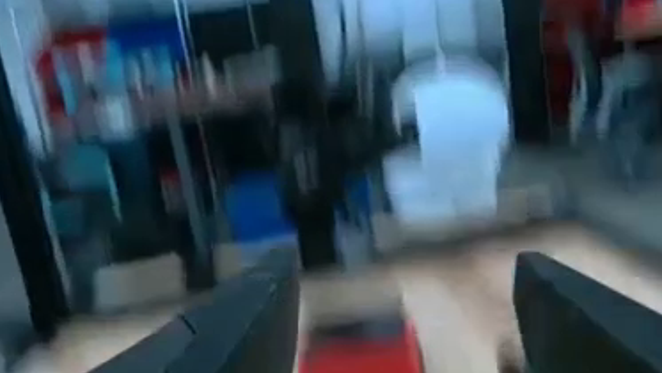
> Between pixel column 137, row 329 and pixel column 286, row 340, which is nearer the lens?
pixel column 286, row 340
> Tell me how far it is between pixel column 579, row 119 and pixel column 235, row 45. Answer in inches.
90.2 inches
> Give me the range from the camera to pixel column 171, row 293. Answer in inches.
31.7 inches
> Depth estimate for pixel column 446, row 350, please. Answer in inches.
22.0 inches
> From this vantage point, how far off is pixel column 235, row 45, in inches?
113.8 inches
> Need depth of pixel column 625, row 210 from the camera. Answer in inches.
120.0 inches
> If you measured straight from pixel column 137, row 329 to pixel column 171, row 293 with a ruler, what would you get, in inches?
2.9 inches
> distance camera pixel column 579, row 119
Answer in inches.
145.9 inches
